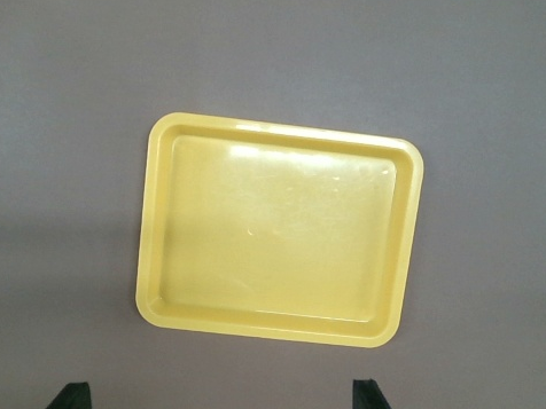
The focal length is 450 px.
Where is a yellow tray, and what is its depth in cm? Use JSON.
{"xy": [278, 226], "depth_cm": 57.1}
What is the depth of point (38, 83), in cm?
54.2
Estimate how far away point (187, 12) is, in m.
0.533
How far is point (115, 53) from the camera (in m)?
0.538
